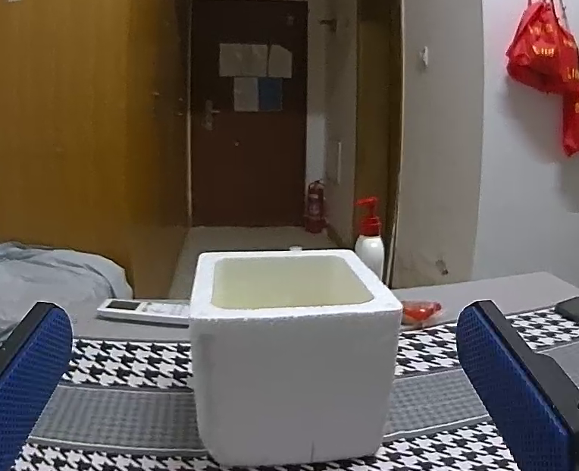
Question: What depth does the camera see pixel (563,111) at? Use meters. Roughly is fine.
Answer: The depth is 1.60 meters.

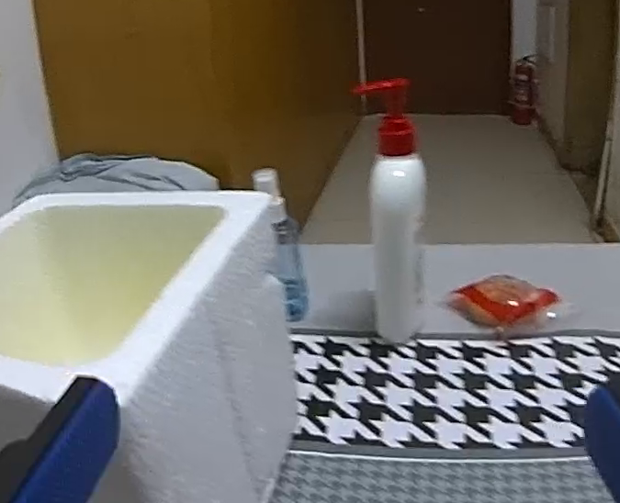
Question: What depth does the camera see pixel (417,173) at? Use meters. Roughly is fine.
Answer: The depth is 0.39 meters.

